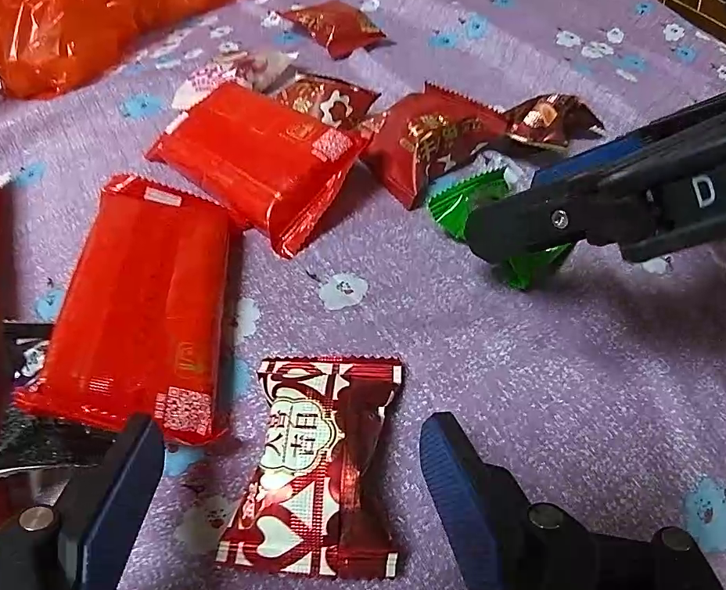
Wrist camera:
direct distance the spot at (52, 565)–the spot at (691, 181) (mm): 138
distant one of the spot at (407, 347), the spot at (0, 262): spot at (0, 262)
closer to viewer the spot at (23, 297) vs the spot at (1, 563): spot at (1, 563)
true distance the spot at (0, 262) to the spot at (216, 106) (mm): 135
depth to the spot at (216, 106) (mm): 222
